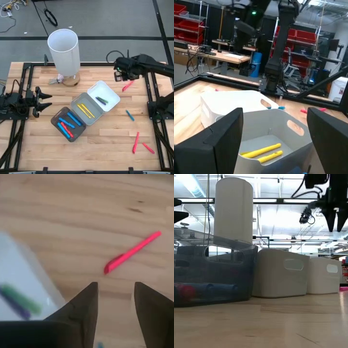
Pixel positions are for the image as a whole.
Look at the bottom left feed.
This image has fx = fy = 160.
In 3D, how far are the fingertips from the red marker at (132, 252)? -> ~0.208 meters
